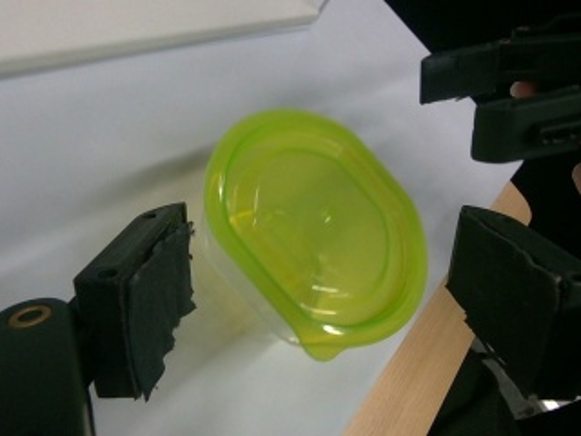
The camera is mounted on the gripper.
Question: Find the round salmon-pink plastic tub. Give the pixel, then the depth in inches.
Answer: I can't find the round salmon-pink plastic tub in this picture.

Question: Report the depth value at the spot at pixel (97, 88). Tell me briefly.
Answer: Maybe 8.1 inches.

